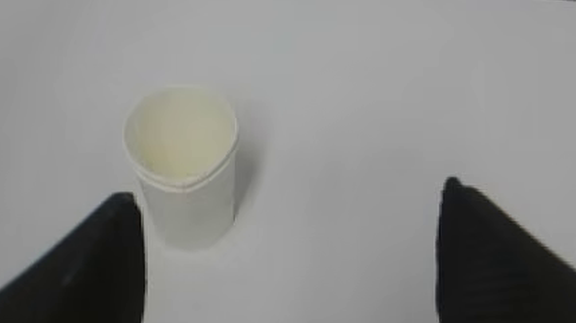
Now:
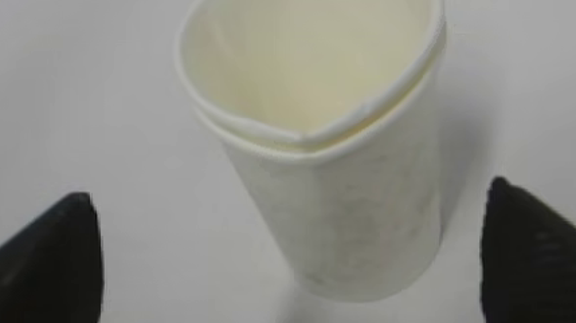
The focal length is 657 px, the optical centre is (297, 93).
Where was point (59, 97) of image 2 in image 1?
[0, 132]
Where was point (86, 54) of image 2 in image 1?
[14, 101]
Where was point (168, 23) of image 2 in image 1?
[71, 83]
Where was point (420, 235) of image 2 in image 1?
[226, 220]
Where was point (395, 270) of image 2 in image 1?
[213, 236]
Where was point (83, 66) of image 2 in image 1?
[14, 110]
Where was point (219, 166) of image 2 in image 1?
[116, 182]
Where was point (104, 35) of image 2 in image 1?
[24, 88]
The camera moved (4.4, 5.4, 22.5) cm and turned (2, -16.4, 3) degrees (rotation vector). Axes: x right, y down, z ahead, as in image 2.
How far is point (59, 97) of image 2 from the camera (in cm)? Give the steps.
Match in image 1: (0, 132)
Lens distortion: small
Corrected for the turn = (0, 132) rotated by (-2, 16.4, -3) degrees = (208, 161)
Disparity in x = 208 - 59 = 149 px
Pixels from centre = 208 - 297 = -89 px
Depth = (focal length · move right - pixels from centre · move ahead) / disparity = (657 · 4.4 - (-89) · 22.5) / 149 = (2890.8 - (-2002.5)) / 149 = 4893.3 / 149 = 32.8 cm
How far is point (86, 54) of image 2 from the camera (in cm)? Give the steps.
Match in image 1: (14, 101)
Lens distortion: small
Corrected for the turn = (14, 101) rotated by (-2, 16.4, -3) degrees = (218, 132)
Disparity in x = 218 - 86 = 132 px
Pixels from centre = 218 - 297 = -79 px
Depth = (focal length · move right - pixels from centre · move ahead) / disparity = (657 · 4.4 - (-79) · 22.5) / 132 = (2890.8 - (-1777.5)) / 132 = 4668.3 / 132 = 35.4 cm
